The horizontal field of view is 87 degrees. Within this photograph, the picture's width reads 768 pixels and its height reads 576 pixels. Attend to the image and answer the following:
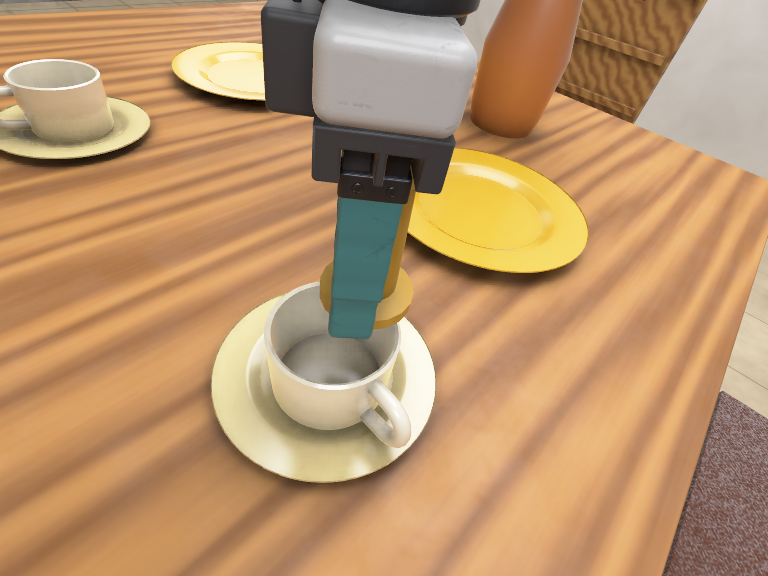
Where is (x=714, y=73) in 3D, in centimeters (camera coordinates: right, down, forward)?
(205.4, -133.3, 251.7)

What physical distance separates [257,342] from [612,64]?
1559 millimetres

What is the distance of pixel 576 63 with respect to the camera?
4.660 ft

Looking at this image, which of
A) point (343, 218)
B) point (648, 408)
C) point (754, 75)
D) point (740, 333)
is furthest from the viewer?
point (754, 75)

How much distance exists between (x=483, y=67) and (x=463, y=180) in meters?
0.227

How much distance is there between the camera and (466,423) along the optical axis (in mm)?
309

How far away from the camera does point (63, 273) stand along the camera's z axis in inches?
13.82

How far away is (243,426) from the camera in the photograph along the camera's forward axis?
0.893 ft

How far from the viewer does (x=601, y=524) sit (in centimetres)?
27.2

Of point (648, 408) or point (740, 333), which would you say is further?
point (740, 333)

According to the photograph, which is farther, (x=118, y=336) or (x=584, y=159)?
(x=584, y=159)

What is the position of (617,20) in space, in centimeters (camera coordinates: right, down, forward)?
(74.4, -85.2, 129.0)

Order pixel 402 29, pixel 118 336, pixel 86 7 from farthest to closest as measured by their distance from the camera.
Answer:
pixel 86 7 → pixel 118 336 → pixel 402 29

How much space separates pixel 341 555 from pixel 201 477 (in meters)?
0.099

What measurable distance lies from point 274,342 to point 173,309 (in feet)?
0.396

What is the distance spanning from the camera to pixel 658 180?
65.7 cm

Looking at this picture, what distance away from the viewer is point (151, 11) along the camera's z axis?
2.853ft

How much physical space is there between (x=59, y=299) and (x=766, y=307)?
94.19 inches

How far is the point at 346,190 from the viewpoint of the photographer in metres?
0.153

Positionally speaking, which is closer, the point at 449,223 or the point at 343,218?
the point at 343,218

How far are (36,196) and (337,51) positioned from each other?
0.458 meters

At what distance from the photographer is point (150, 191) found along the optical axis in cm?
44.6

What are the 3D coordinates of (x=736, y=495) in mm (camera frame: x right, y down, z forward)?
(541, 318, 621)
